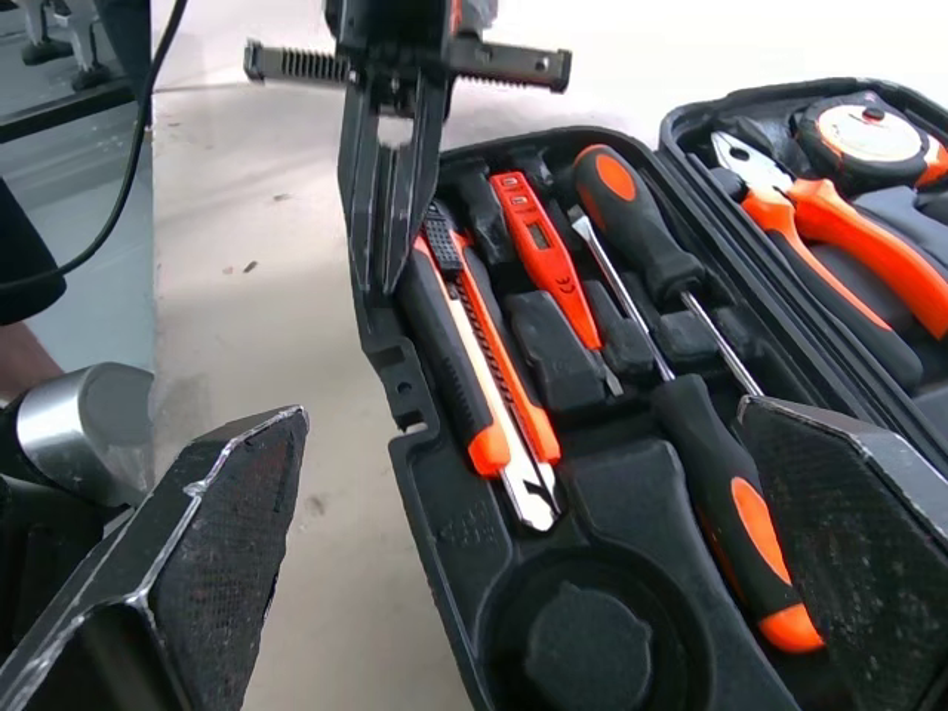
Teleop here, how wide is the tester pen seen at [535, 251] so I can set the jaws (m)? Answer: 0.018m wide.
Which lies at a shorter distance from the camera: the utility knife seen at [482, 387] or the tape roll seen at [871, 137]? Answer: It looks like the utility knife is nearer.
